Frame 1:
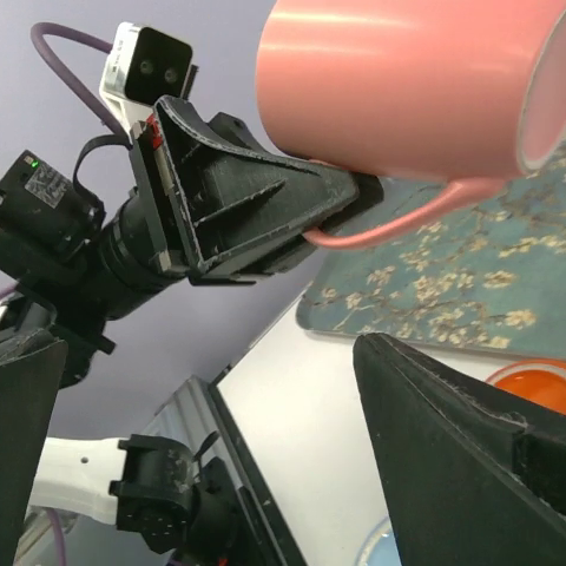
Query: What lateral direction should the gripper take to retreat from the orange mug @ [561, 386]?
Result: Left
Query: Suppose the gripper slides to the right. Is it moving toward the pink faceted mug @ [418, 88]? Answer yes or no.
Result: Yes
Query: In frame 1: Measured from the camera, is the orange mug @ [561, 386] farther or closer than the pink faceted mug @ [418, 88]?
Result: Farther
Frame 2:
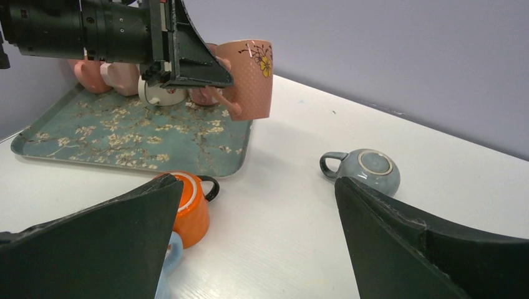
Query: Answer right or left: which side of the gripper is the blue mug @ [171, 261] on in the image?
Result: Left
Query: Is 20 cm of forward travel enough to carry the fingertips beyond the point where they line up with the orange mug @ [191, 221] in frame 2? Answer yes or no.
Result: Yes
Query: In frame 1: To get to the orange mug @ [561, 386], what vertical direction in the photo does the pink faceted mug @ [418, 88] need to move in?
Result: Down
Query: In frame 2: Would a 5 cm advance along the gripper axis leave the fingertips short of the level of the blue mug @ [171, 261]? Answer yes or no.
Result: No
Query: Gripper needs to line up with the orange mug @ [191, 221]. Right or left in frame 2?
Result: Left
